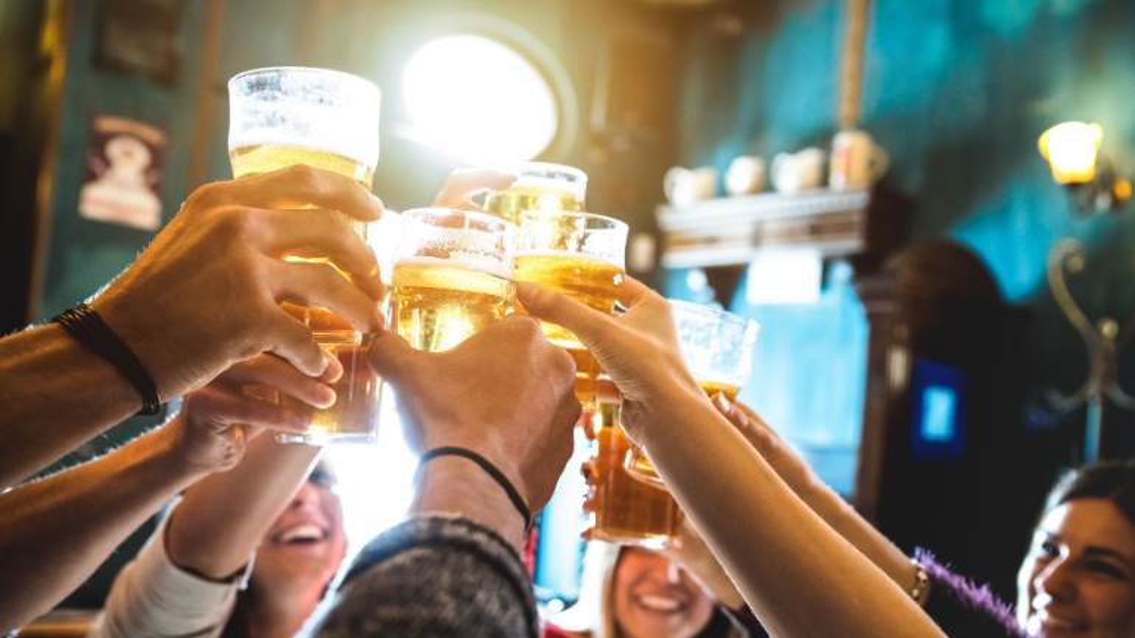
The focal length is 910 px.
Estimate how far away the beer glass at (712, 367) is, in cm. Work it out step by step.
Endpoints: (711, 305), (662, 487)
Real size ≈ 28.2 cm
Apparent size = √((711 - 662)² + (487 - 305)²) = 188 px
Distance = focal length · real size / apparent size = 910 · 28.2 / 188 = 136.5 cm
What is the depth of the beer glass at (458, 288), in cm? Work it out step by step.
Endpoints: (447, 208), (447, 351)
Real size ≈ 17.0 cm
Apparent size = 351 - 208 = 143 px
Distance = focal length · real size / apparent size = 910 · 17.0 / 143 = 108.2 cm
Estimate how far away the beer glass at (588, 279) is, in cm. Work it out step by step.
Endpoints: (597, 214), (582, 402)
Real size ≈ 25.0 cm
Apparent size = √((597 - 582)² + (402 - 214)²) = 189 px
Distance = focal length · real size / apparent size = 910 · 25.0 / 189 = 120.4 cm
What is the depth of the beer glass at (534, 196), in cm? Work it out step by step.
Endpoints: (482, 200), (587, 180)
Real size ≈ 16.2 cm
Apparent size = √((587 - 482)² + (200 - 180)²) = 107 px
Distance = focal length · real size / apparent size = 910 · 16.2 / 107 = 137.8 cm
